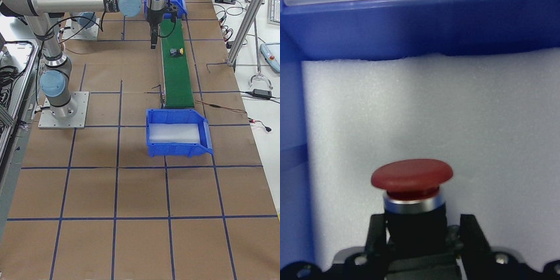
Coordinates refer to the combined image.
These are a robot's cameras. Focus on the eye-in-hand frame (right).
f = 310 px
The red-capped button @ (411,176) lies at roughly 15.0 centimetres from the camera.
